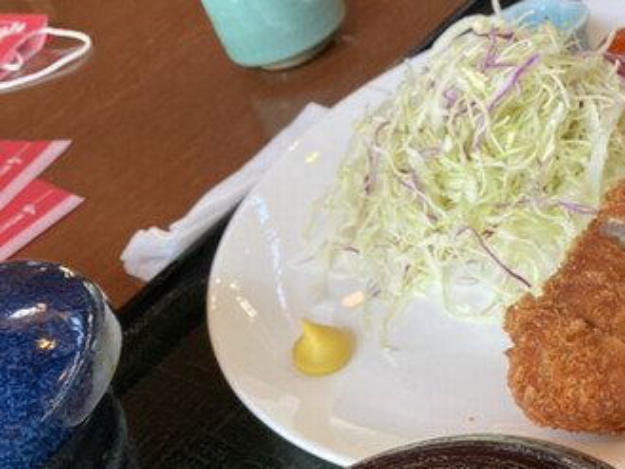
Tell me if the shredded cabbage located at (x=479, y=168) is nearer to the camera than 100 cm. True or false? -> True
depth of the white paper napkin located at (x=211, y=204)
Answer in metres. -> 0.563 m
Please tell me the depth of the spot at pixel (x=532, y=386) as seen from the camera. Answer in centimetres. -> 42.8 cm
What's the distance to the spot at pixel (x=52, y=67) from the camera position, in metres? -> 0.742 m
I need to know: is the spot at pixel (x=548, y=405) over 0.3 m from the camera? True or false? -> True
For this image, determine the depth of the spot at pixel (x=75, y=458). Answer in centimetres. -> 42.5 cm
